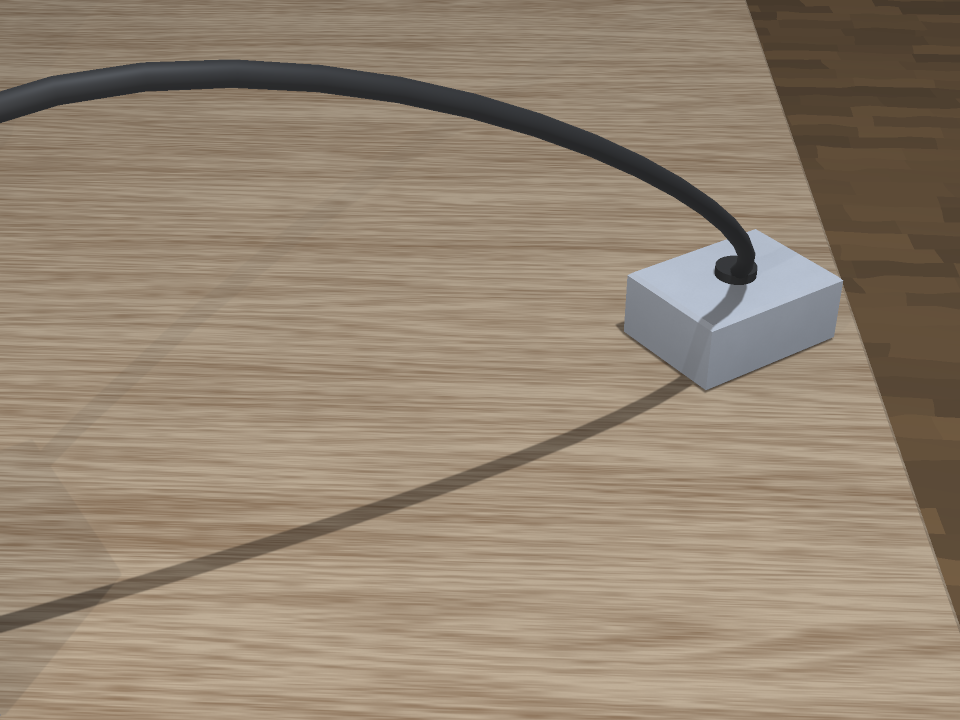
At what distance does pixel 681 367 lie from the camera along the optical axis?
27.72 inches

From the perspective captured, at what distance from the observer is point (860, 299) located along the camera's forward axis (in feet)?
7.187

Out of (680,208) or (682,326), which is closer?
(682,326)

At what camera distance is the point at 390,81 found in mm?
451

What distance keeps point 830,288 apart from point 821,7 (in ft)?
9.018

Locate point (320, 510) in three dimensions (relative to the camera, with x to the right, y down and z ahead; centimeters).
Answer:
(-7.0, 6.6, 62.0)

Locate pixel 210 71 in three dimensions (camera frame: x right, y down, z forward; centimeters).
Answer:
(-7.9, -8.5, 41.7)

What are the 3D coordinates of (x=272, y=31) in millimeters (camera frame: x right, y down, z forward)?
(-161, -256, 1103)

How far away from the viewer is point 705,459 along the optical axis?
2.133 ft

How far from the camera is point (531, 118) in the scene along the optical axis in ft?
1.616

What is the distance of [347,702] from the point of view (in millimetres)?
527

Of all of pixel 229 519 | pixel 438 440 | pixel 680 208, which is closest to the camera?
pixel 229 519

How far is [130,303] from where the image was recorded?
0.764m

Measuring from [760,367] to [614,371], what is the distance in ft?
0.240

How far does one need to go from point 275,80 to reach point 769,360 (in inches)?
14.20

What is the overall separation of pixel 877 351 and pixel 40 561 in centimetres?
166.5

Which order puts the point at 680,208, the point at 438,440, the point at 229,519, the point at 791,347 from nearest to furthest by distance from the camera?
the point at 229,519, the point at 438,440, the point at 791,347, the point at 680,208

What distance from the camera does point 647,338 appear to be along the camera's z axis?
2.366ft

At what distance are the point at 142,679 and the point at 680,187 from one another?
0.283 m

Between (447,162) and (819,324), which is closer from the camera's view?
(819,324)

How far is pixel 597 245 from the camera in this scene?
81.8cm

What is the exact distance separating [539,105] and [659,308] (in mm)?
322
